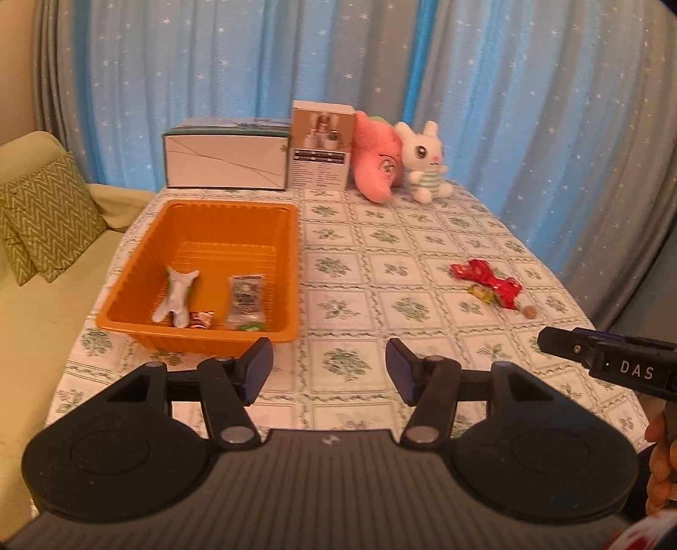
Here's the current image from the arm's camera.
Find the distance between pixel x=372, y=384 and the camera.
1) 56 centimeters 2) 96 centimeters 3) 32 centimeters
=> 3
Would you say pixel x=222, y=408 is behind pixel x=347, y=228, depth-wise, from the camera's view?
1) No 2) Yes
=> 1
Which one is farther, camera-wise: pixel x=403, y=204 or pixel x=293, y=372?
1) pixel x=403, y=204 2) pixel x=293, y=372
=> 1
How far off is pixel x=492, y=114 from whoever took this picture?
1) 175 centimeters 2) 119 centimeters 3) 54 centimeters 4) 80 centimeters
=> 4
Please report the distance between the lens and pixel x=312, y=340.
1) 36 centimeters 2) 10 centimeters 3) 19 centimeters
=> 1
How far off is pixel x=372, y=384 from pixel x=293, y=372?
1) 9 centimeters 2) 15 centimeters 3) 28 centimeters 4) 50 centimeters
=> 1
